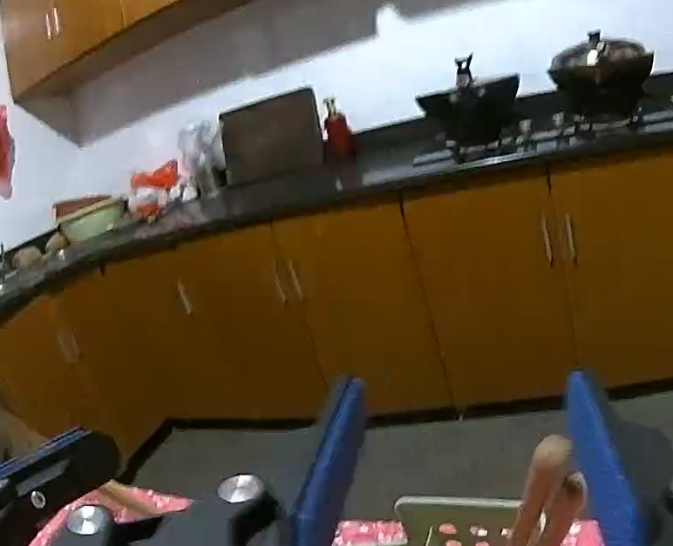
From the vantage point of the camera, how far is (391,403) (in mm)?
1627

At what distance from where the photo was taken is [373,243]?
4.723 ft

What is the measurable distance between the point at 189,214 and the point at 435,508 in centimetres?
168.9

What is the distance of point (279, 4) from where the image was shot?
1.877m

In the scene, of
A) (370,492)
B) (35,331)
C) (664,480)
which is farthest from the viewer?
(35,331)

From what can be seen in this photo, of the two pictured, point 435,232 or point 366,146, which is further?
point 366,146

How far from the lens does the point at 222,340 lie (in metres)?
1.759

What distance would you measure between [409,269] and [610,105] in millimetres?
736

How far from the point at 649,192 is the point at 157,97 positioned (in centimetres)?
198.7

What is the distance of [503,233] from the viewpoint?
1.305 meters

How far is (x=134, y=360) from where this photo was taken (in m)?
1.940

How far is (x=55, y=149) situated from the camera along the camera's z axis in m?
2.334

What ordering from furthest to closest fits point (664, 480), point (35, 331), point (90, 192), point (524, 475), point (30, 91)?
1. point (90, 192)
2. point (30, 91)
3. point (35, 331)
4. point (524, 475)
5. point (664, 480)

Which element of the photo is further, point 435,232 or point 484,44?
point 484,44

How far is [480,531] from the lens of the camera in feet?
0.866

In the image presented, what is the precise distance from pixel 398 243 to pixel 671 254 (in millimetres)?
718

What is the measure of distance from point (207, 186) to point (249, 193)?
365 mm

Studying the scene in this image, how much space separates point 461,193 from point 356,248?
32.8 centimetres

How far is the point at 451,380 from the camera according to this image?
60.10 inches

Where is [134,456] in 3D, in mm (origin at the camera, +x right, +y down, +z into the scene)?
(-793, 682, 1860)

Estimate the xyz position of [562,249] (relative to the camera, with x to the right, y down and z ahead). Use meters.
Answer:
(0.565, -0.058, 1.266)

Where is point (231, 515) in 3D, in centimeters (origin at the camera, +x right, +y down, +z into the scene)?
(-1.9, 3.9, 8.0)

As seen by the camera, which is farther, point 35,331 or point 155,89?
point 155,89
